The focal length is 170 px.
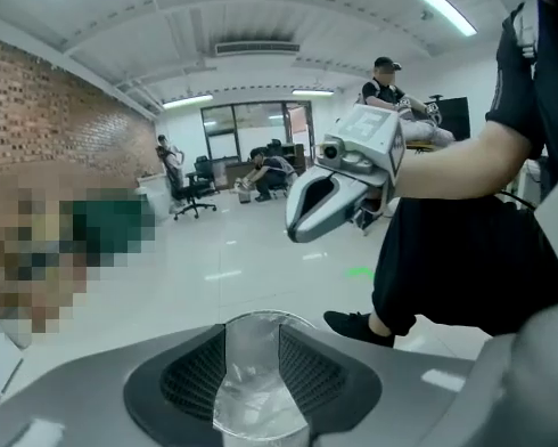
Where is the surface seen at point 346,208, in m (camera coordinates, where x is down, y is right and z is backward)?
(-0.018, 0.076, -0.191)

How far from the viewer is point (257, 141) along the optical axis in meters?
4.69

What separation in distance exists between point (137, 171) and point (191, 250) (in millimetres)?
2652

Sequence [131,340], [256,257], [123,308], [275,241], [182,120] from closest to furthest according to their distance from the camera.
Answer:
[131,340], [123,308], [256,257], [275,241], [182,120]

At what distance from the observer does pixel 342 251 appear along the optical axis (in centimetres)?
116.1

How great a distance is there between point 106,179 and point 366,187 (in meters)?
3.00

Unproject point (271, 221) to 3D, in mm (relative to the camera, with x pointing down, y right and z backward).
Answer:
(-20, -78, -1852)

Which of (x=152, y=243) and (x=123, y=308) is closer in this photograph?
(x=123, y=308)

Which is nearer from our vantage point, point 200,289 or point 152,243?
point 200,289

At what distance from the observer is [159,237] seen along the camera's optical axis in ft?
5.46

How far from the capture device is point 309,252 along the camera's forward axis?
117.6cm

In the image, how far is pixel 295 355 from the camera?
0.09 metres

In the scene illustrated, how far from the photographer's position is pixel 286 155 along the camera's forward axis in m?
4.05

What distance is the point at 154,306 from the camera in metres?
0.69

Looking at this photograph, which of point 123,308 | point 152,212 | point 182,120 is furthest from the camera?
point 182,120

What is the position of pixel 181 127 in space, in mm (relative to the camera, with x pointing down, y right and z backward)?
(-2685, -2501, -3917)

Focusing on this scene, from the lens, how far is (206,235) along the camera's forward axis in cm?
161.4

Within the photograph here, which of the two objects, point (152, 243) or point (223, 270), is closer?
point (223, 270)

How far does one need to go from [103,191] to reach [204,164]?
2.92 m

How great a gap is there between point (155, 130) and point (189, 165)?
4.540 feet

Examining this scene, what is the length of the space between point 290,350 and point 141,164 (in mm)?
4082

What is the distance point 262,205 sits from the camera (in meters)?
2.58

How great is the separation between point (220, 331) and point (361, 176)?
21.3cm
